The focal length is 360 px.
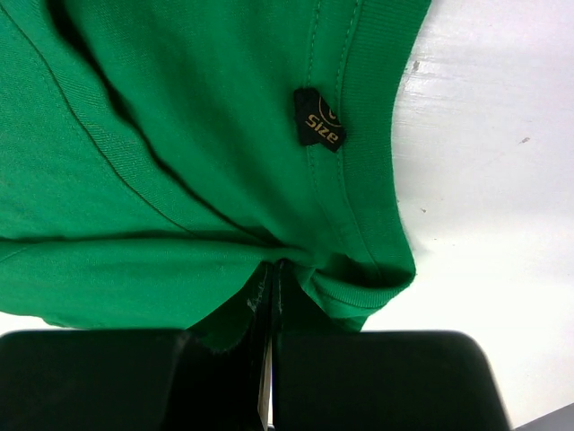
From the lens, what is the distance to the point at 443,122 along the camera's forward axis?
10.4 cm

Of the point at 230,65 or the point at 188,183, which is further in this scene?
the point at 188,183

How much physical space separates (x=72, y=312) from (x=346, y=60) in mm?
218

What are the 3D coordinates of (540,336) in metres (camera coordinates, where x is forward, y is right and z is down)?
(0.189, 0.135, 0.064)

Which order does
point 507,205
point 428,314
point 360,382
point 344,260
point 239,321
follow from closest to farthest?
point 360,382, point 239,321, point 507,205, point 344,260, point 428,314

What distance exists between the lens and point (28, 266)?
0.19 meters

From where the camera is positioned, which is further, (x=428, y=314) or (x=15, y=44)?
(x=428, y=314)

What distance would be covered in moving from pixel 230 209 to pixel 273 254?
0.091ft

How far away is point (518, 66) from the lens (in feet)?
0.30

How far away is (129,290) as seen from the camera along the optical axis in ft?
0.61

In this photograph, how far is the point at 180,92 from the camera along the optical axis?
0.11 metres

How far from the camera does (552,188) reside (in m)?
0.12

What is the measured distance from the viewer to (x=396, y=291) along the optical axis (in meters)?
0.16

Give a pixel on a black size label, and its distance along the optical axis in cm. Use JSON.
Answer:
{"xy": [320, 121], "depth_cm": 10.7}

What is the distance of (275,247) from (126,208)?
6.7cm

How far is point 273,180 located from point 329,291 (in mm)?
66

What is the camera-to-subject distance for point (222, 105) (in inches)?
4.41

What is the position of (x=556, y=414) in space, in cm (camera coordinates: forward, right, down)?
(29.2, 22.3, 16.3)
